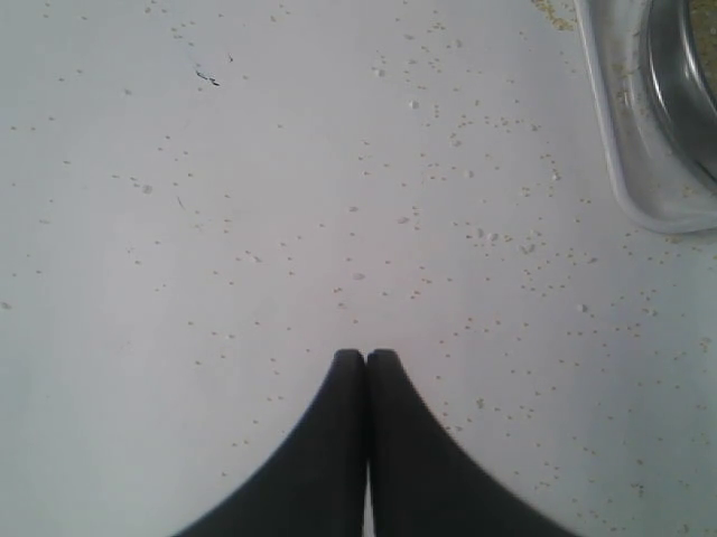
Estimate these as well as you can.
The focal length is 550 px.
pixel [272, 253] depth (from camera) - 11.7 inches
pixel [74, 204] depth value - 11.4 inches
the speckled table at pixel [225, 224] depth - 11.6 inches
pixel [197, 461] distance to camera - 11.2 inches
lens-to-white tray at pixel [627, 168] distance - 12.4 inches
